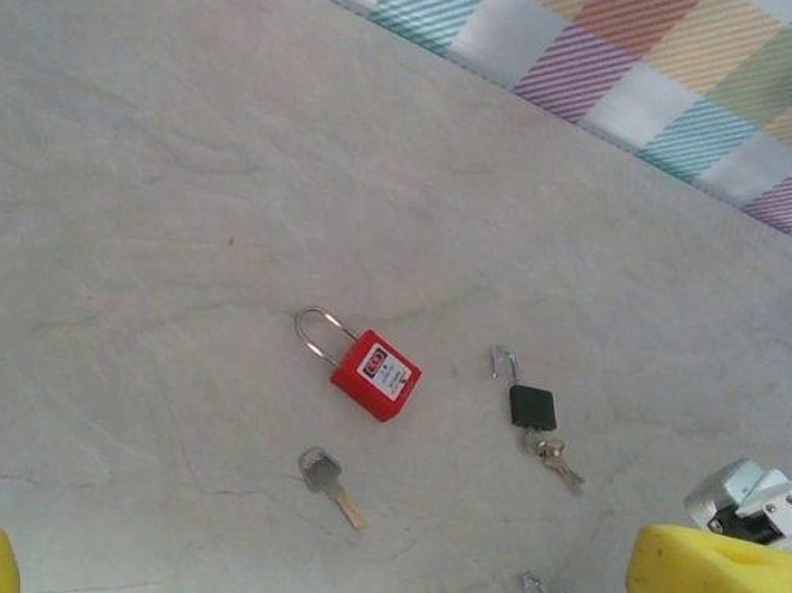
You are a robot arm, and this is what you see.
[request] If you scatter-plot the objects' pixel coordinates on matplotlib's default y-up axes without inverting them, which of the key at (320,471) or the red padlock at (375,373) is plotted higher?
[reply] the key
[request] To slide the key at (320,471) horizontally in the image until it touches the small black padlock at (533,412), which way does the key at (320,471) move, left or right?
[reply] right
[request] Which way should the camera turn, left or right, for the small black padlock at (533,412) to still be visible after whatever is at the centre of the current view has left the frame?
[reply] right
